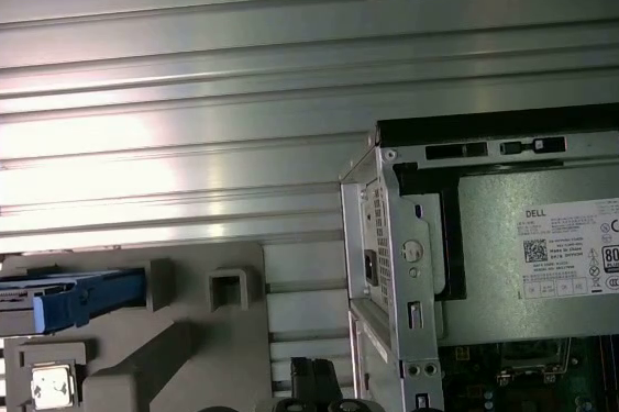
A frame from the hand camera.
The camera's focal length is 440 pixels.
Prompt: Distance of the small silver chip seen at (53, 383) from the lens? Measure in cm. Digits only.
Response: 33.8

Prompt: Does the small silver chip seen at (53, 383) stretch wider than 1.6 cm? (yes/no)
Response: Yes

